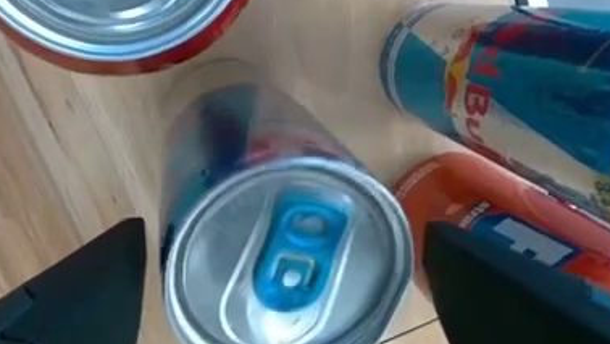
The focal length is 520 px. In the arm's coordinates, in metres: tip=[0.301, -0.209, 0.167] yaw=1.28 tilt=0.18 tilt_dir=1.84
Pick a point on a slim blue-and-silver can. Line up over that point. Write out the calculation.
Slim blue-and-silver can: pixel (278, 255)
Going straight down, the gripper lands at: (298, 241)
Error right in the image ≈ -0.005 m
Error up in the image ≈ 0.000 m
Image right, in the arm's axes = (cos(yaw), sin(yaw)) = (cos(1.28), sin(1.28)) = (0.287, 0.958)
Image up, in the arm's axes = (-sin(yaw), cos(yaw)) = (-0.958, 0.287)
Move = error right × image right + error up × image up = -0.005 × (0.287, 0.958) + 0.000 × (-0.958, 0.287) = (-0.001, -0.005) m
New position = tip + move = (0.301, -0.209) + (-0.001, -0.005) = (0.300, -0.214) m
Distance to move = √((-0.001)² + (-0.005)²) = 0.005 m
Lined up to begin with (within 0.02 m)? 0.005 < 0.02, so yes
